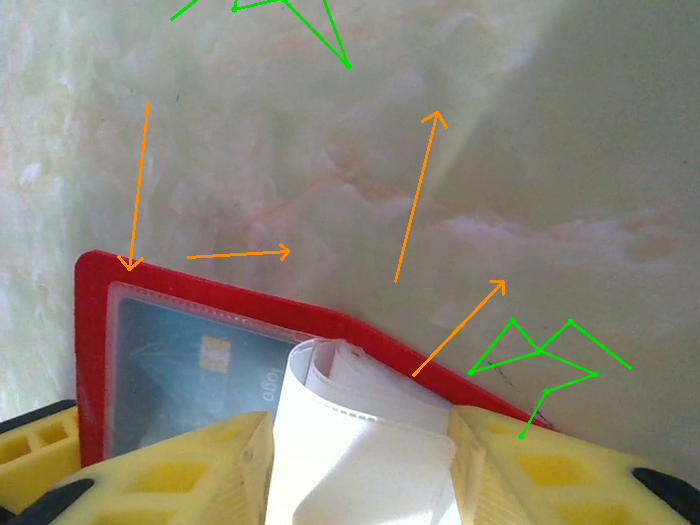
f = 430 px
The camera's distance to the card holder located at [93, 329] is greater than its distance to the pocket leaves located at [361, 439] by 40mm.
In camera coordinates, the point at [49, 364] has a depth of 244mm.
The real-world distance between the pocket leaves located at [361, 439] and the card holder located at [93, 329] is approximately 91mm.
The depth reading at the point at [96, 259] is 123mm.
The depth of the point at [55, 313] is 228mm.
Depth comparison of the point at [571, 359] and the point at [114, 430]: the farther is the point at [114, 430].
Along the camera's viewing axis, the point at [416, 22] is 93mm out.
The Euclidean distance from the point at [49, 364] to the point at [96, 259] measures 168mm.
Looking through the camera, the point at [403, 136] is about 98mm away.
